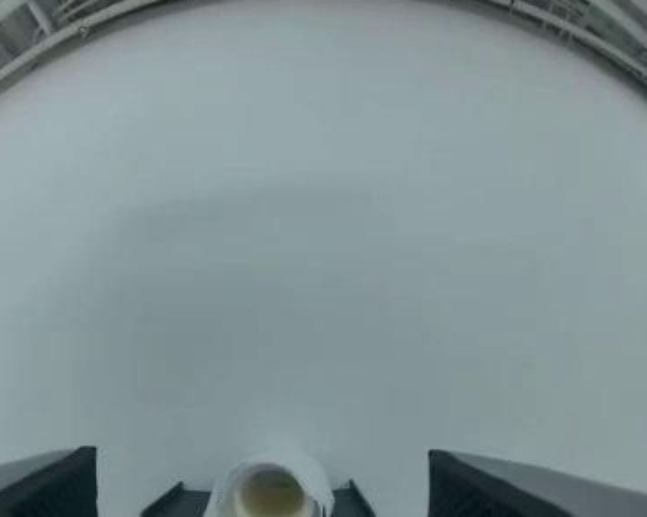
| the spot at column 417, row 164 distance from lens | 40.0 centimetres |
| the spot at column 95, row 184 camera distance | 34.8 centimetres |
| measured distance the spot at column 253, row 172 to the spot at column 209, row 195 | 6.9 centimetres |
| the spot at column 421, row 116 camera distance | 46.6 centimetres |
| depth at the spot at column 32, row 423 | 16.1 centimetres |
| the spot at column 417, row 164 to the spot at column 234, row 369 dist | 36.7 centimetres |
